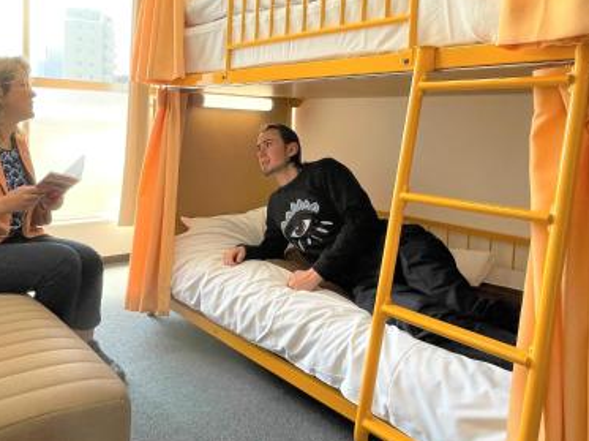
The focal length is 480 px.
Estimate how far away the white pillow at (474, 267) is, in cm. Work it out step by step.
Opposite edges: (453, 257), (493, 257)
True size ≈ 20.0 cm
Size in the image = 493 − 453 = 40 px
Distance from the camera = focal length × true size / size in the image = 480 × 20.0 / 40 = 240.0 cm
